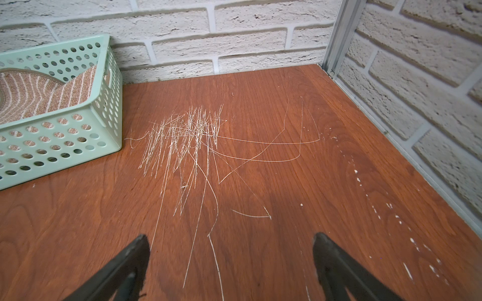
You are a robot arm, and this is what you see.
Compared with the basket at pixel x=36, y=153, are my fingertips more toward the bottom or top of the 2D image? Bottom.
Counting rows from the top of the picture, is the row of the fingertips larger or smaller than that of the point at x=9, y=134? Larger.
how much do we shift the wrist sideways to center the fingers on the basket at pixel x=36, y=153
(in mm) Left 245 millimeters.
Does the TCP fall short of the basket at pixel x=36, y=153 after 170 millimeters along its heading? No.
